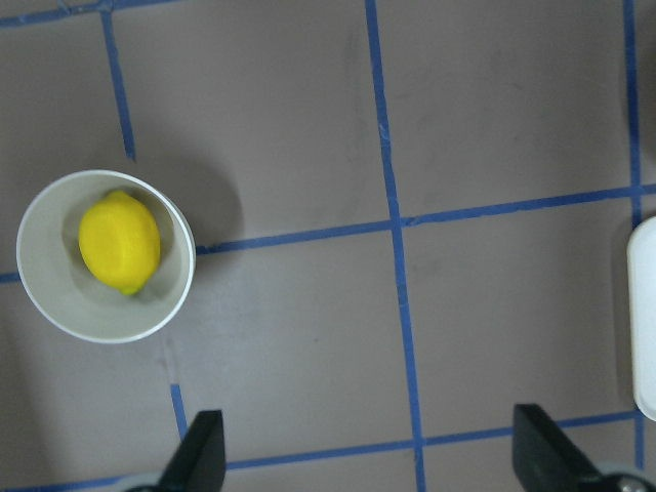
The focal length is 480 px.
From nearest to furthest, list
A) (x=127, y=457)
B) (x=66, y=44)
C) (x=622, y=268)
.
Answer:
(x=66, y=44) → (x=622, y=268) → (x=127, y=457)

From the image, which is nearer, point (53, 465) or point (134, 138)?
point (134, 138)

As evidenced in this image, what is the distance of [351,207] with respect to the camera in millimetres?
468

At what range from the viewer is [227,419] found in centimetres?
50.5

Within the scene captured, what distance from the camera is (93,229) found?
16.34 inches

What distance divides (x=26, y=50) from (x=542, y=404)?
62.1 cm

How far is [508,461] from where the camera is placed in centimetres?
51.4

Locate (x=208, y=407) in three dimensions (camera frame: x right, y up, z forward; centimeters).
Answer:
(-12.8, -17.0, 50.3)

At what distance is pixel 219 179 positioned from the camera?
0.464 m

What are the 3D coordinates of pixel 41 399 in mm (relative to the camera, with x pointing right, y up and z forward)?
(-305, -162, 502)

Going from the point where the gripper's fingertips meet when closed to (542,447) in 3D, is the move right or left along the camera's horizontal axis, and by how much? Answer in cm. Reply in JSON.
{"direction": "right", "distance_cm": 4.4}

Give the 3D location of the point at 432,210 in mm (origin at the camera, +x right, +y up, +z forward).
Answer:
(100, 35, 469)

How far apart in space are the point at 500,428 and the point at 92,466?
441mm

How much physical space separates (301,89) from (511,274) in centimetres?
27.5

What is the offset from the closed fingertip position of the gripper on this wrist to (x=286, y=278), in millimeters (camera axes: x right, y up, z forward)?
(-56, 25, 320)

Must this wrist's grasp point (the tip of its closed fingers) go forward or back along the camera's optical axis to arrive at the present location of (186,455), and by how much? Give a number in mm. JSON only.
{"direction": "back", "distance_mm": 42}

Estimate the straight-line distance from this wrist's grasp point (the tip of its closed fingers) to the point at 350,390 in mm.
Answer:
353

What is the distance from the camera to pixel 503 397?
502 mm

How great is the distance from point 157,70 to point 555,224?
0.411m

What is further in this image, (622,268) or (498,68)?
(622,268)

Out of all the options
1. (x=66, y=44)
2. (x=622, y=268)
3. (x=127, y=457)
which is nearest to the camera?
(x=66, y=44)

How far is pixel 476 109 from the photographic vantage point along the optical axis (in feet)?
1.487

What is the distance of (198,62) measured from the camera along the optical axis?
44.5 cm

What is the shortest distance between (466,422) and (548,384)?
0.095 metres

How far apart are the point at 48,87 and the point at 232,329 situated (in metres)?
0.291

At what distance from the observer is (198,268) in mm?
479

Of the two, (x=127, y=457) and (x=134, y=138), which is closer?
(x=134, y=138)
